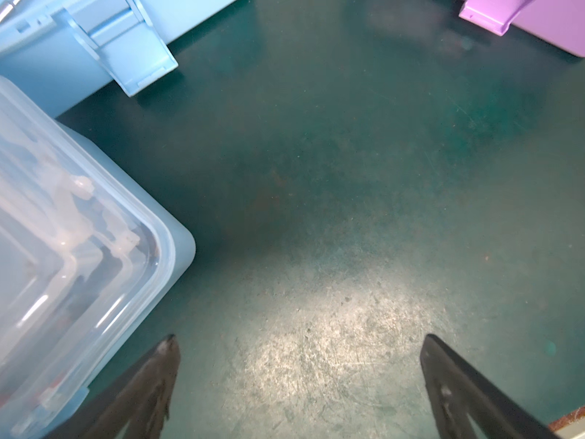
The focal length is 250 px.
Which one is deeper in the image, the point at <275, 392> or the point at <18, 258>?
The point at <275, 392> lies farther out.

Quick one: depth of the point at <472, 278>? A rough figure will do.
Somewhere near 22 cm.

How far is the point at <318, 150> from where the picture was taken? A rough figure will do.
About 22 cm.

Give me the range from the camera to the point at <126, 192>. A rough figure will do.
It's about 14 cm away.

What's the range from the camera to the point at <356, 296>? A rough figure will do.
About 21 cm from the camera.

